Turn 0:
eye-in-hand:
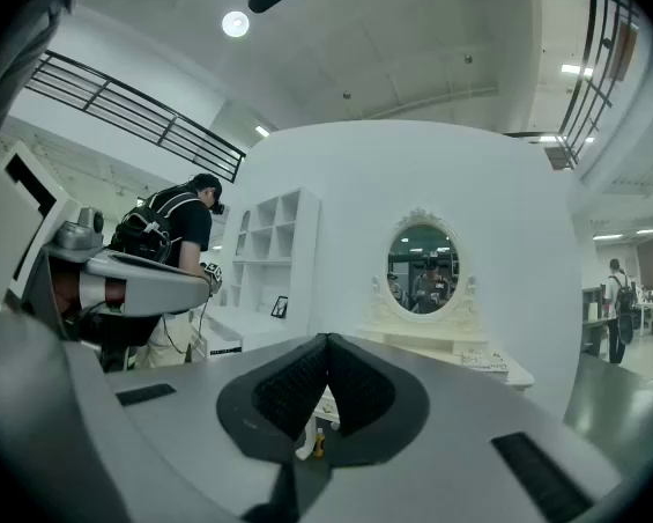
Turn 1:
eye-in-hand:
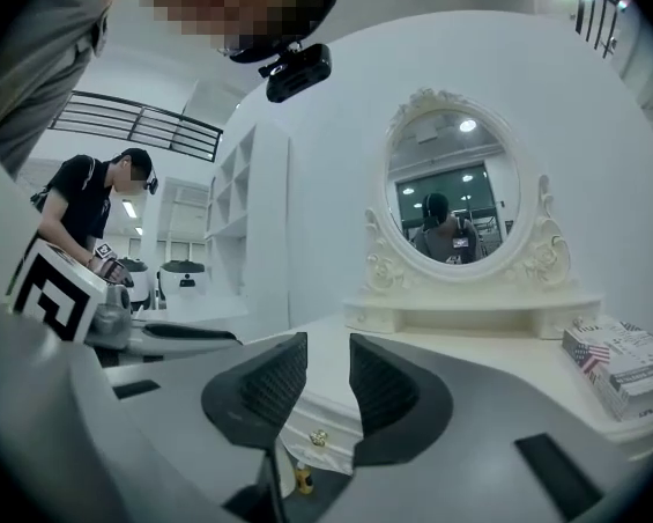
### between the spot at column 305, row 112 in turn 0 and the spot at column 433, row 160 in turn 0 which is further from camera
The spot at column 305, row 112 in turn 0, I'd say.

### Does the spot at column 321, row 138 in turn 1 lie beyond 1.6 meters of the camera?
No

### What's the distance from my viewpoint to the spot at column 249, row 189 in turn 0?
I'd say 2.41 meters.

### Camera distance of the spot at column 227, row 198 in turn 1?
Its depth is about 1.21 meters.

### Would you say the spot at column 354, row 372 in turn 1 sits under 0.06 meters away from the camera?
No

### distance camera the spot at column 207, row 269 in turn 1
Maybe 1.31 meters.

